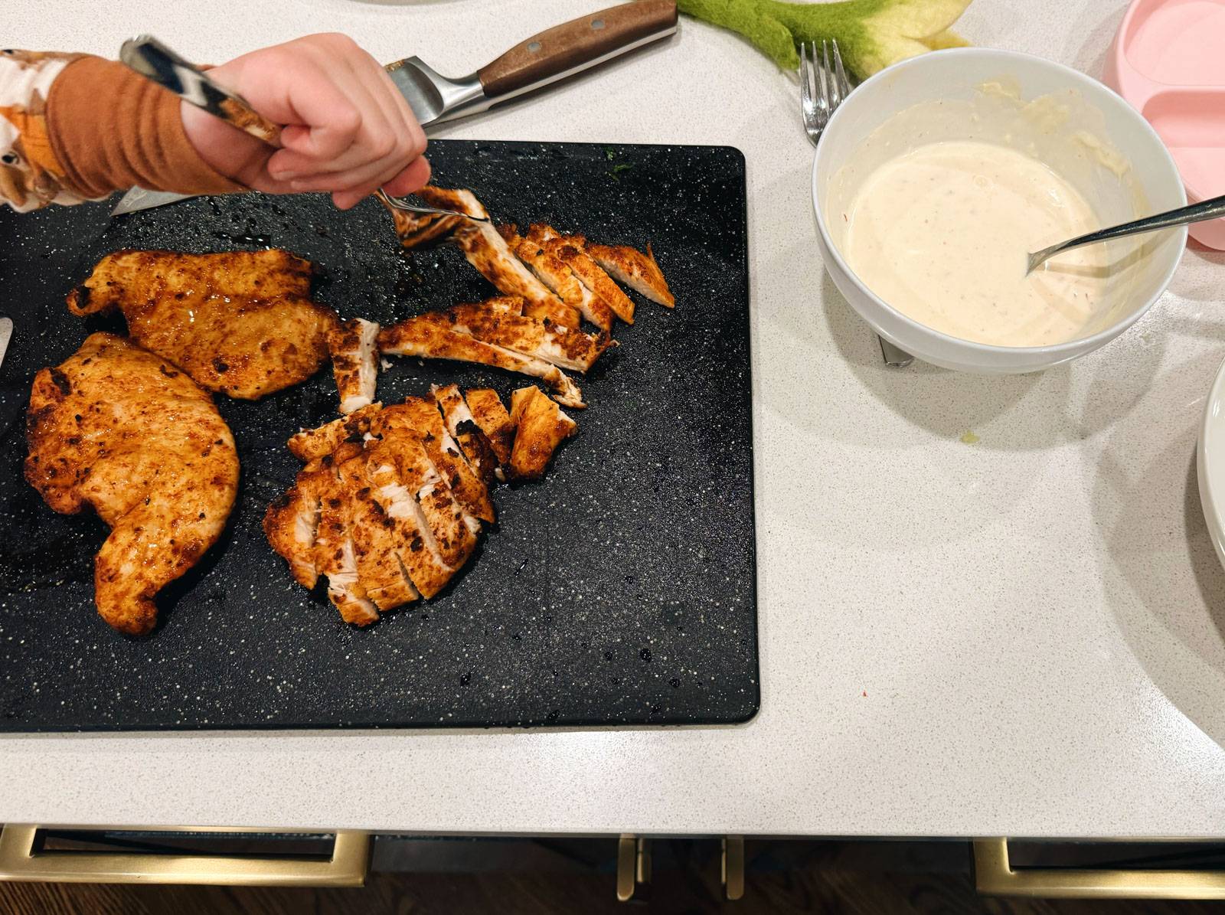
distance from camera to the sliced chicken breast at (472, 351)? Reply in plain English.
From where the picture was taken, the sliced chicken breast at (472, 351) is about 56.3 centimetres away.
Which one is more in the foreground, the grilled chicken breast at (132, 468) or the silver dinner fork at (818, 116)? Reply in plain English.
For the grilled chicken breast at (132, 468) versus the silver dinner fork at (818, 116), closer to the camera is the grilled chicken breast.
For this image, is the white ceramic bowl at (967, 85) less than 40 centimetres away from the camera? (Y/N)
N
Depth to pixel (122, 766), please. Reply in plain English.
The distance between the lens and pixel (122, 766) is 51.0 centimetres.
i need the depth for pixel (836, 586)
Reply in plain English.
Pixel (836, 586) has a depth from the camera of 53.9 centimetres.
